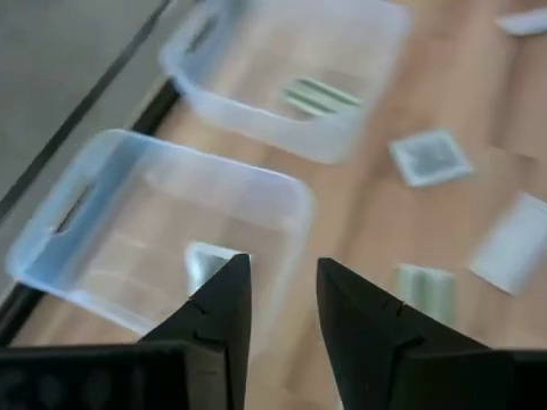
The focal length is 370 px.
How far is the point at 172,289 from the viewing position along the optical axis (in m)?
0.317

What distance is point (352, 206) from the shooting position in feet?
1.100

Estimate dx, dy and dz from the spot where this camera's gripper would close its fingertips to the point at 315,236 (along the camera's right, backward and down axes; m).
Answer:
(0.032, -0.216, 0.007)

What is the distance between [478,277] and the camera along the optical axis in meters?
0.294

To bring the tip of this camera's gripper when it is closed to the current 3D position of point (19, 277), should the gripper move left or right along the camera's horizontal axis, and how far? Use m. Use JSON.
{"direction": "left", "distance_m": 0.187}

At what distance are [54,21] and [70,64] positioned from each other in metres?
0.417

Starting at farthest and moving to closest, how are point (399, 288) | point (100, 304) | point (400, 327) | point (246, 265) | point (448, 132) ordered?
1. point (448, 132)
2. point (100, 304)
3. point (399, 288)
4. point (246, 265)
5. point (400, 327)

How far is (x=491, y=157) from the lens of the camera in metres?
0.342

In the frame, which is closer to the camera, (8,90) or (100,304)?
(100,304)

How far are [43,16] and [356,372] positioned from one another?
264.1 cm

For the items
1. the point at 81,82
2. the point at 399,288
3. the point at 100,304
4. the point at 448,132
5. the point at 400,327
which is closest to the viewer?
the point at 400,327

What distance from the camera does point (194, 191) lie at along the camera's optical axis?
362 mm

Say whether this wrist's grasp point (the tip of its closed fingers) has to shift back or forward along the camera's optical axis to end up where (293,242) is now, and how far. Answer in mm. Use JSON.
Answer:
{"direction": "forward", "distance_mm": 216}

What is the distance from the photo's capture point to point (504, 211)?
1.041 ft

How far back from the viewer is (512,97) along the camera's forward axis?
0.370 meters

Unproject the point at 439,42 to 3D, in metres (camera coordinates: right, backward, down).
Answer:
(0.182, -0.416, -0.179)

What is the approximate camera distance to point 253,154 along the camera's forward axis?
37.4 centimetres

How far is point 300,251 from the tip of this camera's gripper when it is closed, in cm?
21.3

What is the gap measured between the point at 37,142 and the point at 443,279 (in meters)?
1.829

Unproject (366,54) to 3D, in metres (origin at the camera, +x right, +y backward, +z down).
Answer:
(0.104, -0.420, -0.169)

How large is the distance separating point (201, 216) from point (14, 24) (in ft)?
8.099

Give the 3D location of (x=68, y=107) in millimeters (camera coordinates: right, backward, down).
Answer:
(-975, -1701, -464)

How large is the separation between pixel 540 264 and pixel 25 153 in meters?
1.882

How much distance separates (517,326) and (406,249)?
0.092 meters

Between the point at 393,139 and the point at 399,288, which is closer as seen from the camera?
the point at 399,288

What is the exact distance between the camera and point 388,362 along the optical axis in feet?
0.210

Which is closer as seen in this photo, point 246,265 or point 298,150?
point 246,265
